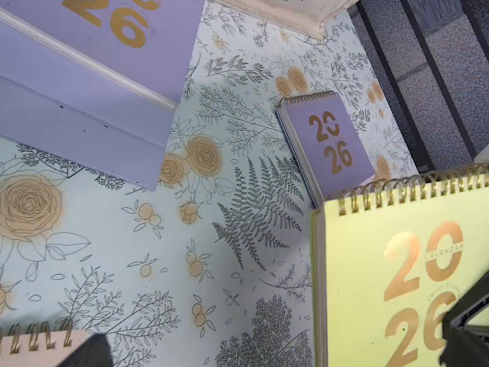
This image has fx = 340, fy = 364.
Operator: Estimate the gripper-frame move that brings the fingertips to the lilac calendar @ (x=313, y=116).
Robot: Right 5.2 centimeters / down 8.4 centimeters / forward 37.7 centimeters.
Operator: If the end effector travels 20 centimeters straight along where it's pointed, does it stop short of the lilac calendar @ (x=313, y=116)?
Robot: Yes.
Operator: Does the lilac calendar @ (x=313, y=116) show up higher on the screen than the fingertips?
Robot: Yes.
